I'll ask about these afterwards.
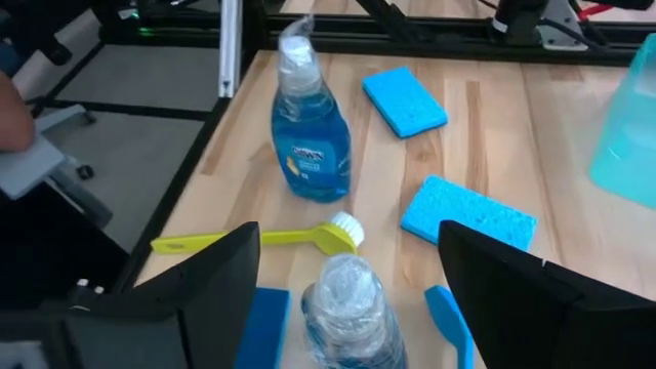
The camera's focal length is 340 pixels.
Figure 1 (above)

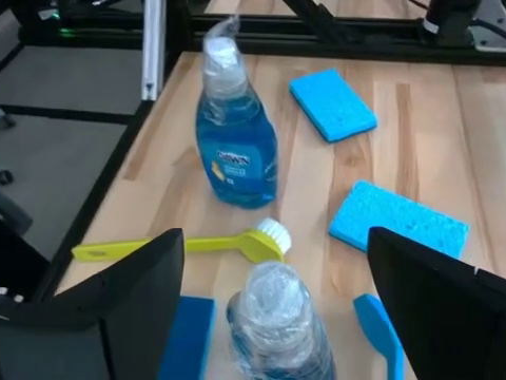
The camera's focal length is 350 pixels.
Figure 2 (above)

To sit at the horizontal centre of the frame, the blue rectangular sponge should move left.
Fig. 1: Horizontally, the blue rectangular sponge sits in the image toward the right.
